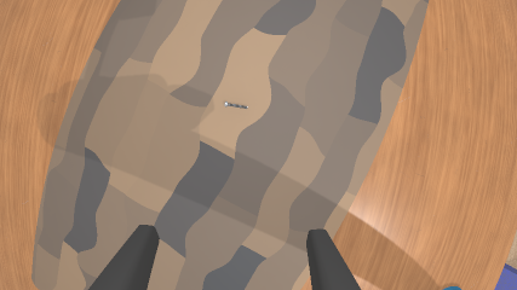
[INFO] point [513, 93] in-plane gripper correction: 37 cm right / 2 cm up
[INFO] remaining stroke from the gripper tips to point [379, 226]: 10 cm
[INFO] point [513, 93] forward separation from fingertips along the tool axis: 17 cm
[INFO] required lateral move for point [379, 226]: right
